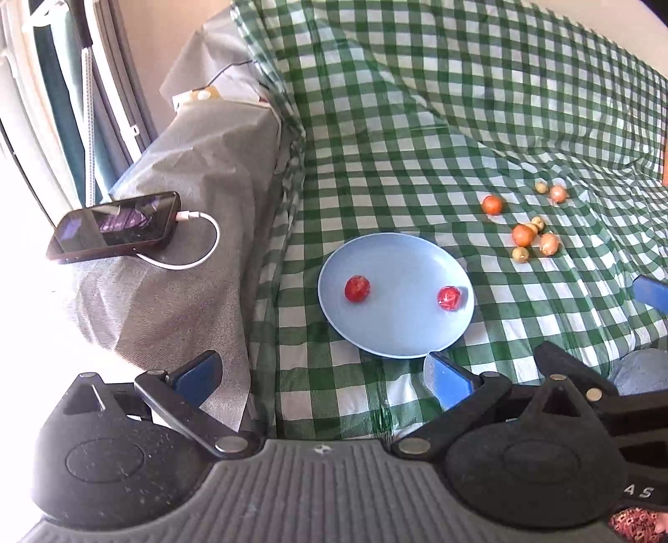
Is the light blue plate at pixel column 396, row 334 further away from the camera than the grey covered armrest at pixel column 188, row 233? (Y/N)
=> Y
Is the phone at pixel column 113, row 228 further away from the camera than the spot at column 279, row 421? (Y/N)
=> N
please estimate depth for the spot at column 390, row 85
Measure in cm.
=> 57.0 cm.
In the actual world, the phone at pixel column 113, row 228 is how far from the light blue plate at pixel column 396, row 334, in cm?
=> About 32.8 cm apart.
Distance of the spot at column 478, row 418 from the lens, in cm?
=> About 6.9 cm from the camera.
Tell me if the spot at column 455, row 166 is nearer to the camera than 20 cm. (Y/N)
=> N
